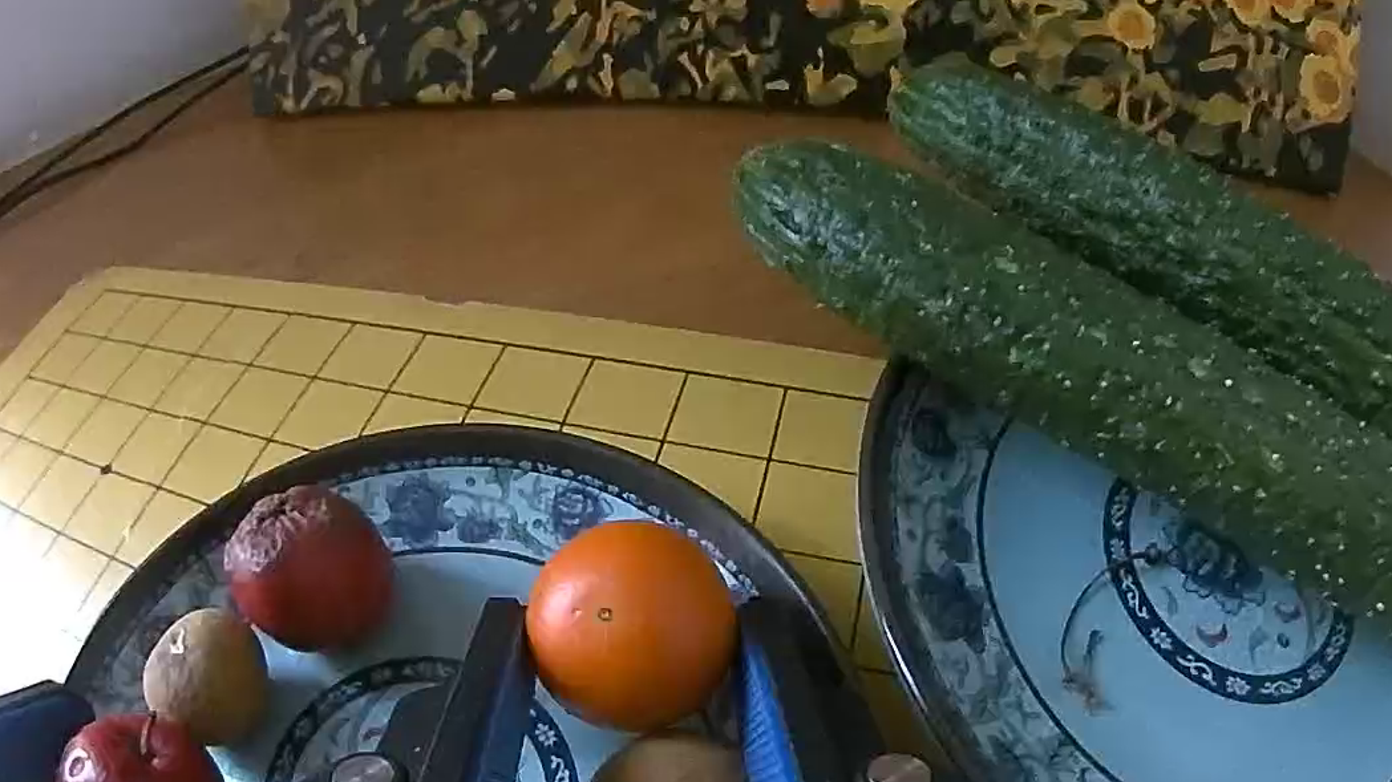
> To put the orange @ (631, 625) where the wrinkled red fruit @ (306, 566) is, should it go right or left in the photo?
left
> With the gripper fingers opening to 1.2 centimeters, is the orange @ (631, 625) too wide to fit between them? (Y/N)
Y
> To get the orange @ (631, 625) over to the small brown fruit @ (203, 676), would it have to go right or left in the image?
left
